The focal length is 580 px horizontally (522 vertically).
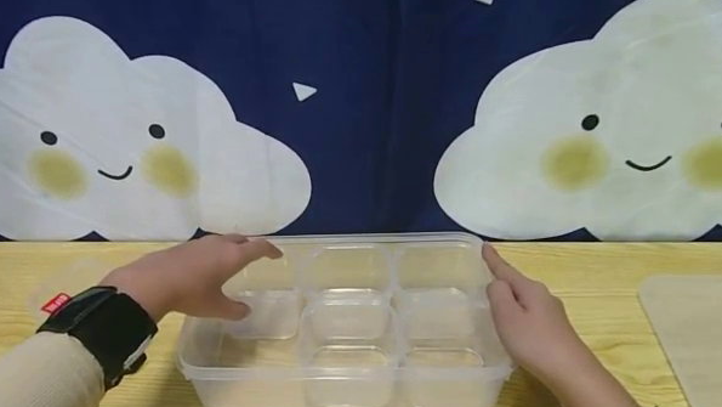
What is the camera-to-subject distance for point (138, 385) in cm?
51.6

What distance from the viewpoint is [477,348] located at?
0.548m

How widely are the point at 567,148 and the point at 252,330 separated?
39.8 cm

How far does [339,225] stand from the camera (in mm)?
695

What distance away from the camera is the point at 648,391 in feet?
1.700

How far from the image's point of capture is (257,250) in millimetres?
508

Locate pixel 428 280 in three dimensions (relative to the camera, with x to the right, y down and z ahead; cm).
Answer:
(7.1, 9.3, 63.0)

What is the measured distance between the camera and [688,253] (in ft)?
2.243

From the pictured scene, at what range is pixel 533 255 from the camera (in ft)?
2.210

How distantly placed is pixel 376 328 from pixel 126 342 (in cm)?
26.3

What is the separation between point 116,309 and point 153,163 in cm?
34.2

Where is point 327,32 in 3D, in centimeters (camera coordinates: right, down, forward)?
(-3.4, -17.8, 58.2)

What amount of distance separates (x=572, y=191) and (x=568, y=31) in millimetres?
188

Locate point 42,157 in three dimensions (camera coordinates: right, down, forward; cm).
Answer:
(-38.0, -6.2, 67.0)

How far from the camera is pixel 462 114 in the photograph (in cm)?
64.8

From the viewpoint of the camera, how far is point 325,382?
51.5 centimetres
